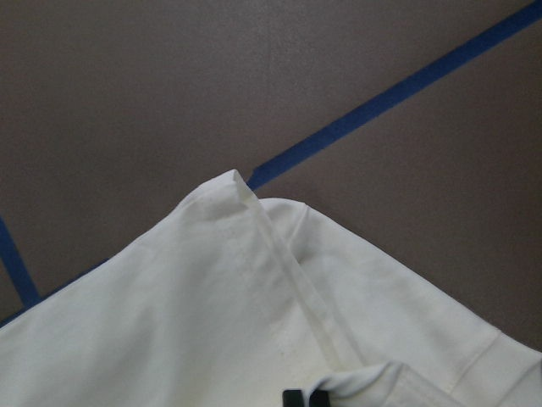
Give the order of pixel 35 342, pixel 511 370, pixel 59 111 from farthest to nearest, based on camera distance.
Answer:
pixel 59 111, pixel 35 342, pixel 511 370

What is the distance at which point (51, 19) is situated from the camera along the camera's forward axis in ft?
0.766

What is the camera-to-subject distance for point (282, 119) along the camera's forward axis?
0.215m

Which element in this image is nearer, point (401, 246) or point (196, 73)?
point (401, 246)

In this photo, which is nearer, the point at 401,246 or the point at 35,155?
the point at 401,246

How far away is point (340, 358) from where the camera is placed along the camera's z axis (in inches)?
7.32

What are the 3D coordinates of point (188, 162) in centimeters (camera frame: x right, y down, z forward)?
(-4.6, -2.2, 21.5)

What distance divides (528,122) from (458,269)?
0.285 feet

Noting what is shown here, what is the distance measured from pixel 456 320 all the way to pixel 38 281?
0.214 m

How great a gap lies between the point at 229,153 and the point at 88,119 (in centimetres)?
8.4

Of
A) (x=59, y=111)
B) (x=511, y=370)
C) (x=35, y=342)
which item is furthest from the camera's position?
(x=59, y=111)

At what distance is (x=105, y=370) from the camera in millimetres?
197

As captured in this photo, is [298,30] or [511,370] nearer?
[511,370]

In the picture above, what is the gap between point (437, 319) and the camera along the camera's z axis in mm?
186

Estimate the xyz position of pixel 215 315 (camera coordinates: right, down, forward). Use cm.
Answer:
(-2.8, 5.7, 19.5)

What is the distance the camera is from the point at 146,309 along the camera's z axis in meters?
0.200

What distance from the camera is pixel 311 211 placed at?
0.197m

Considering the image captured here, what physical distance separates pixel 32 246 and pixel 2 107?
8.5 centimetres

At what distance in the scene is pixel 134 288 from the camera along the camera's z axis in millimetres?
202

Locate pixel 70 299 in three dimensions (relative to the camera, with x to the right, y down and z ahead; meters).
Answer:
(-0.105, 0.051, 0.204)

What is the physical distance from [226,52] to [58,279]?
0.155 meters

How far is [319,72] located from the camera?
217 millimetres

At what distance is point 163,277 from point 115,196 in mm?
53
